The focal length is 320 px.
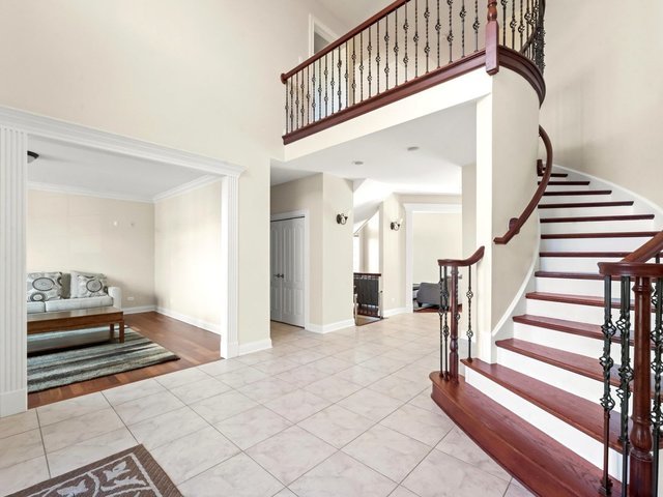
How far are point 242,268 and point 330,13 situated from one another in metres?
5.03

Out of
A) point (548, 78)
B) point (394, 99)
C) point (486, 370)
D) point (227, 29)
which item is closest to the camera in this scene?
point (486, 370)

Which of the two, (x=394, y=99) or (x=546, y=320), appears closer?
(x=546, y=320)

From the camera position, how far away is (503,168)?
8.93 feet

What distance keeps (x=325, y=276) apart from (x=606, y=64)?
4.95 meters

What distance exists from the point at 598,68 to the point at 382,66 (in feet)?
12.8

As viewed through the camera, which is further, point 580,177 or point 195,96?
point 580,177

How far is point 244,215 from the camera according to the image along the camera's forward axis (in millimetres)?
4188

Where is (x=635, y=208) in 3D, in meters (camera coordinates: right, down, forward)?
(3.68, -0.48, 3.82)

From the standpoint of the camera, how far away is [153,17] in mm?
3445

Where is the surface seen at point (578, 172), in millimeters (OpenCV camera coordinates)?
(3660, -1128, 4668)

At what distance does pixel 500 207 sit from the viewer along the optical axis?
269cm

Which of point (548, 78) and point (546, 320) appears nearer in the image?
point (546, 320)

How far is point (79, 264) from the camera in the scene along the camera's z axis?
6.27 meters

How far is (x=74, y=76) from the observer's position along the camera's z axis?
2.92 meters

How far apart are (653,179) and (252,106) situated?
16.4ft

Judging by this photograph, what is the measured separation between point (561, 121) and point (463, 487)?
5.41 m

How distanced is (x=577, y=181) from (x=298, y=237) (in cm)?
432

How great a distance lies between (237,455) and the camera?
81.3 inches

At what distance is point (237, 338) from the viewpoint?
4.06 metres

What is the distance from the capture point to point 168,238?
6.65 metres

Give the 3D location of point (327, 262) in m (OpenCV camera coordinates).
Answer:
(-0.06, 0.24, 5.30)

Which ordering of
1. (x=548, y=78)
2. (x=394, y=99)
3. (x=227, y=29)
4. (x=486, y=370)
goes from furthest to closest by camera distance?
(x=548, y=78) → (x=227, y=29) → (x=394, y=99) → (x=486, y=370)
